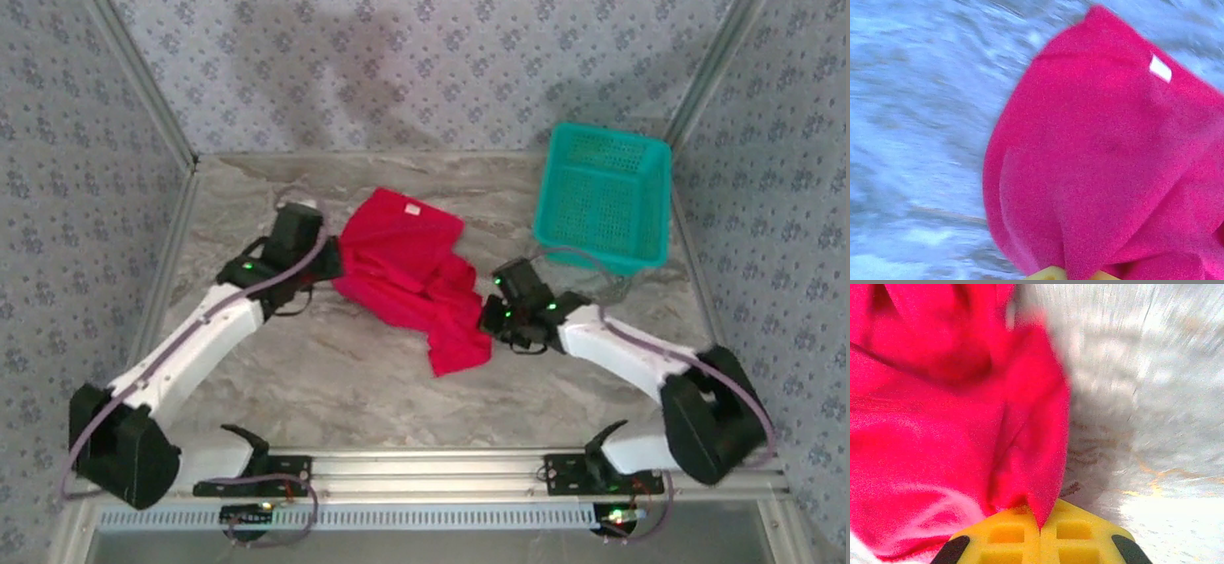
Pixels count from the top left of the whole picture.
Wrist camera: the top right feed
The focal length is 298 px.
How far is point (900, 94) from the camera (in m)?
0.278
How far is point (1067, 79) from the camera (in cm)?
31.5
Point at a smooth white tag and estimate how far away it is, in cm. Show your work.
Pixel: (1159, 67)
Edges: (1150, 61), (1170, 78)
Span in the image = sqrt((1170 - 1150)^2 + (78 - 61)^2) = 26 px
Physical span ≈ 3.1 cm
Distance = focal length * physical span / span in the image = 298 * 3.1 / 26 = 35.5 cm
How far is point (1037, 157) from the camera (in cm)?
26.1
